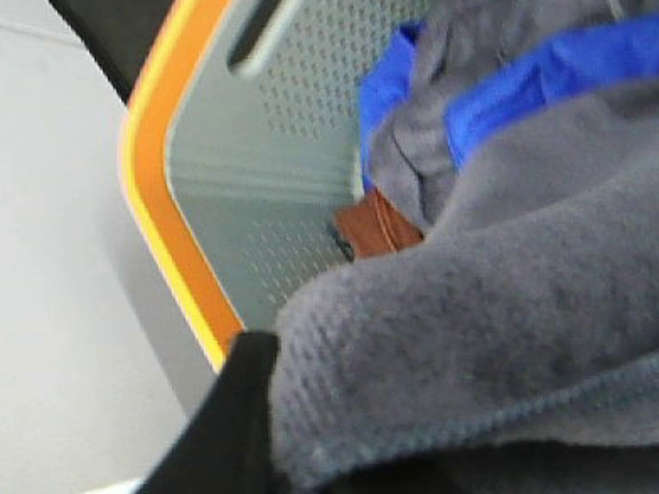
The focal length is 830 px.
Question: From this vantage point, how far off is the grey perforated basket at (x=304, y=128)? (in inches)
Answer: I'd say 19.7 in.

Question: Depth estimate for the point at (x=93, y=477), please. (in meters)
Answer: Looks like 0.437 m.

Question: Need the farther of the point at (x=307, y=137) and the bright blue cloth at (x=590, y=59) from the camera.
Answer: Looks like the point at (x=307, y=137).

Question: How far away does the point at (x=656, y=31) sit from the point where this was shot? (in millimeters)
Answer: Its depth is about 365 mm.

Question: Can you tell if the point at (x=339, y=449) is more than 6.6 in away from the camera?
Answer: No

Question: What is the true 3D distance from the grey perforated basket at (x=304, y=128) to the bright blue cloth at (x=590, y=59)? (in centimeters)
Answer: approx 18.1 cm

